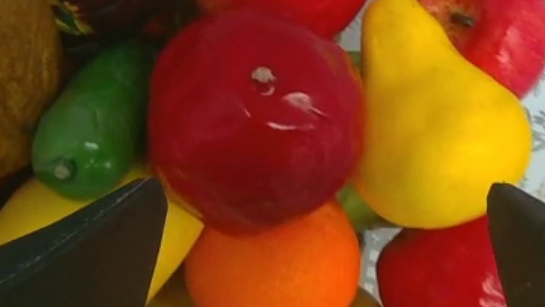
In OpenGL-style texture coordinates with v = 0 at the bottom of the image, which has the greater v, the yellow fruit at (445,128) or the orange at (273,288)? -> the yellow fruit
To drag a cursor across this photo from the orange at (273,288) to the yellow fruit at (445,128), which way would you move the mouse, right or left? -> right
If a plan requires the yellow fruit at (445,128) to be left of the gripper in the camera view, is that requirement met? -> no
